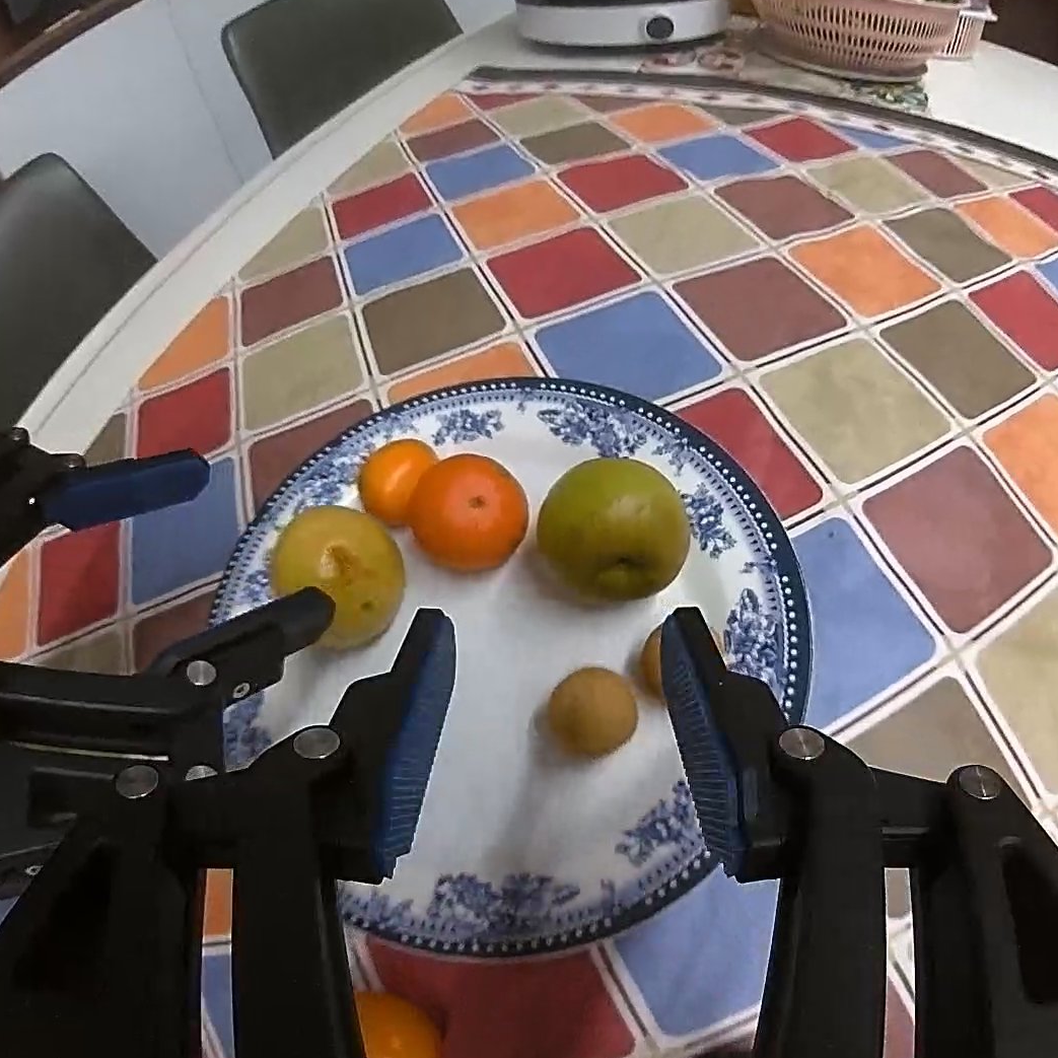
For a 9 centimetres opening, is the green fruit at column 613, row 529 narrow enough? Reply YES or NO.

YES

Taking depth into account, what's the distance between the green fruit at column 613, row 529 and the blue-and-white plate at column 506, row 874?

I get 11.2 centimetres.

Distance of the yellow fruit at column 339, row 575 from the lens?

Maybe 18.7 centimetres.

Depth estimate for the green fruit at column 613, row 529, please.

About 18.5 centimetres.

